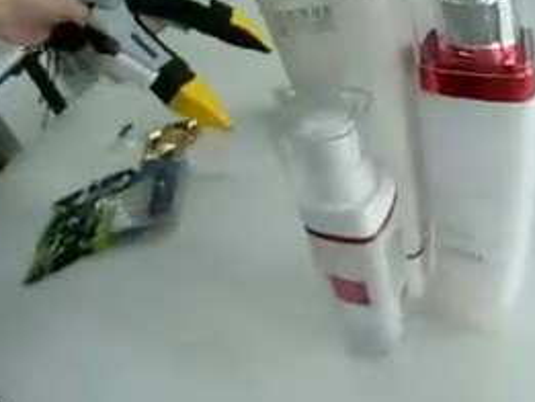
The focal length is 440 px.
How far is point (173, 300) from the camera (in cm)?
26.7
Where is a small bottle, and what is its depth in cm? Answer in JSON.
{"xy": [347, 195], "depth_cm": 13.0}
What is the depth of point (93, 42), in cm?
27.3
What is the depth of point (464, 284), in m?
0.17
